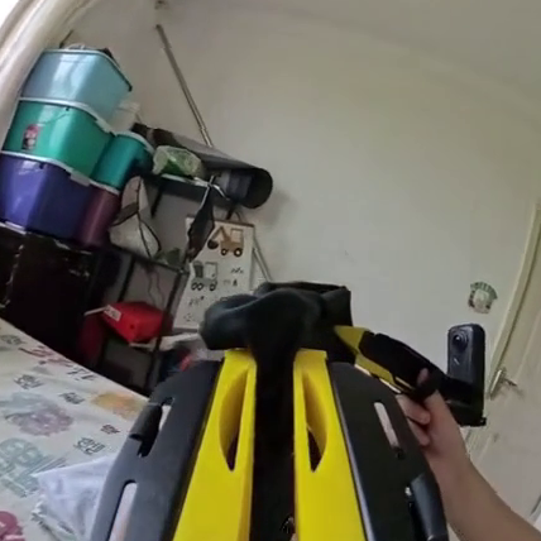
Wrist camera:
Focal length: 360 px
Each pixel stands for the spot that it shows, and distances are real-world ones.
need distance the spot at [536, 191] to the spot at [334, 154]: 1.45 m.
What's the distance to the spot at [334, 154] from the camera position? 2.28 m.
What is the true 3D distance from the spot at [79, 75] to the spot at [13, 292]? 1.10 m.
